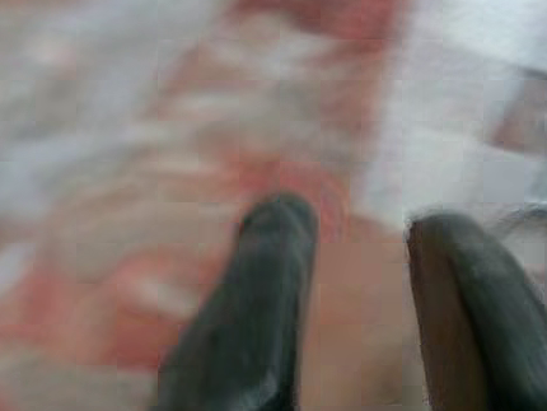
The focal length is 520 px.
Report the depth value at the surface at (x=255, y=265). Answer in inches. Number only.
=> 2.8
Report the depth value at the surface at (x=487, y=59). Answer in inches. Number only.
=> 5.6
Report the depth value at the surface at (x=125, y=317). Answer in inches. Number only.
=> 7.0
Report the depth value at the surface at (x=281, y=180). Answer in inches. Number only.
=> 6.2
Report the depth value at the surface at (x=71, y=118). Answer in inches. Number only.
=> 6.3
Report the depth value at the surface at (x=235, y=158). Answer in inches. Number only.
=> 6.2
